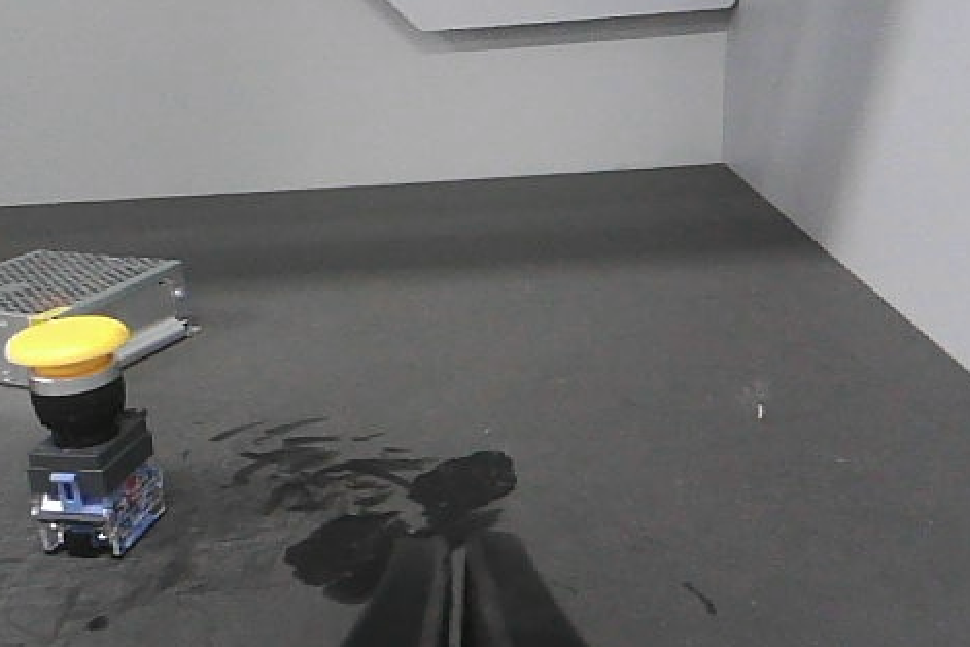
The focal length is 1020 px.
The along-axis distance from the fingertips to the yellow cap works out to 8 in.
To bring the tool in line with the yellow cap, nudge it left.
